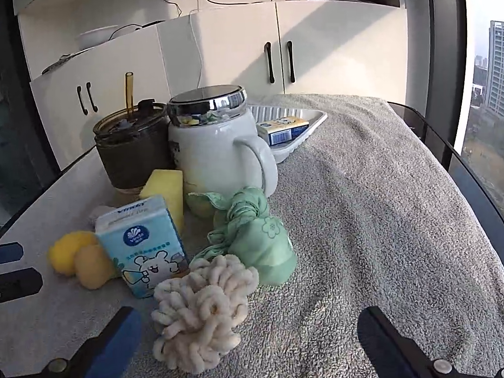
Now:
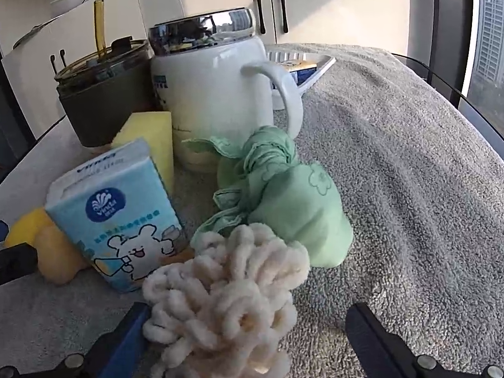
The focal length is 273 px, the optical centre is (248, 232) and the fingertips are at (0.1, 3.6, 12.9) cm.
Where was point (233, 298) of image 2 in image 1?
[206, 295]
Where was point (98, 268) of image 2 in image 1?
[124, 277]
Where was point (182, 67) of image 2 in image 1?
[191, 138]
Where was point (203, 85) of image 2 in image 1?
[206, 152]
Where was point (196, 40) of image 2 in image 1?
[202, 116]
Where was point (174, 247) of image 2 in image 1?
[178, 267]
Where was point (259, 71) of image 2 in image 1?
[245, 144]
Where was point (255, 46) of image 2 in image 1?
[247, 121]
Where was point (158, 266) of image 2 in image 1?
[165, 279]
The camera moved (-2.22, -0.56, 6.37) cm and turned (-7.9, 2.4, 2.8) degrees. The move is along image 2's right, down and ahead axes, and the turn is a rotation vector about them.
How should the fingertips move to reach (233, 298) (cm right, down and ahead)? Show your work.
Match in image 1: (206, 295)
Lens distortion: small
With the camera's turn undone = (206, 295) rotated by (7.9, -2.4, -2.8) degrees = (197, 259)
Parallax in y = 259 − 298 = -39 px
Pixels from centre = 259 − 232 = 27 px
Depth = (focal length × move down − pixels from centre × move ahead) / parallax = (273 × (-0.56) − 27 × 6.37) / (-39) = (-152.88 − 171.99) / (-39) = -324.87 / (-39) = 8.3 cm
Right of the camera = (x − centre x) × depth / focal length = (233 − 248) × 8.3 / 273 = -0.5 cm
Down from the camera = (y − centre y) × depth / focal length = (298 − 232) × 8.3 / 273 = 2.0 cm
From the fingertips = (right, down, depth) − fingertips = (-0.5, 2.0, 8.3) − (0.1, 3.6, 12.9) = (-0.6, -1.6, -4.6) cm
Between the fingers? no
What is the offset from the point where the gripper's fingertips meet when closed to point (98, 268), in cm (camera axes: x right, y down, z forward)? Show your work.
Match in image 1: (124, 277)
Lens distortion: too large to triangulate
Estimated depth ≈ 12.4 cm
Right of the camera ≈ -7.7 cm
Down from the camera ≈ 1.8 cm
From the fingertips = (right, down, depth) − fingertips = (-7.7, 1.8, 12.4) − (0.1, 3.6, 12.9) = (-7.8, -1.8, -0.5) cm
Between the fingers? no
